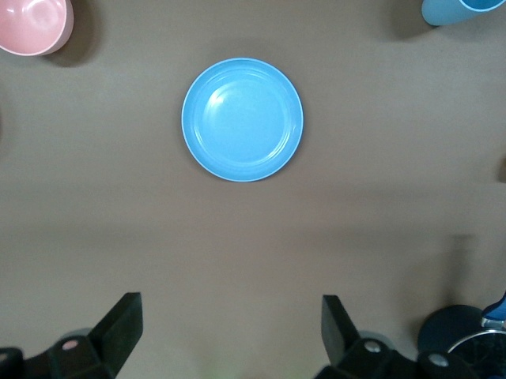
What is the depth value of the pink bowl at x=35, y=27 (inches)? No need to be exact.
19 in

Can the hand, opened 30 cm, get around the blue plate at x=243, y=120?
yes

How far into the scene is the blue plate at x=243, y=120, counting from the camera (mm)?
513 mm

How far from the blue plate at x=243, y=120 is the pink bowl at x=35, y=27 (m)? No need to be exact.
0.36 m

